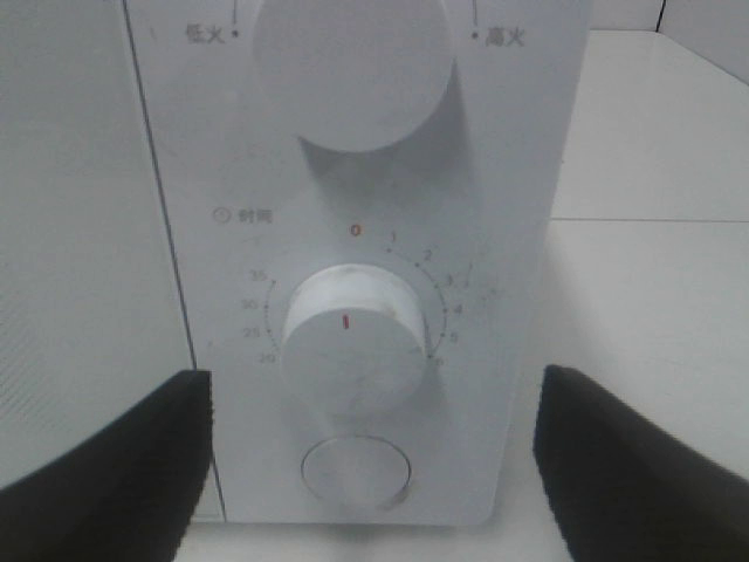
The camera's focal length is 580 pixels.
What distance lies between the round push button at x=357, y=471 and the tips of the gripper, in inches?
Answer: ~3.3 inches.
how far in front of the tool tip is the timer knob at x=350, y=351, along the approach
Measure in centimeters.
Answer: ~2.9 centimeters.
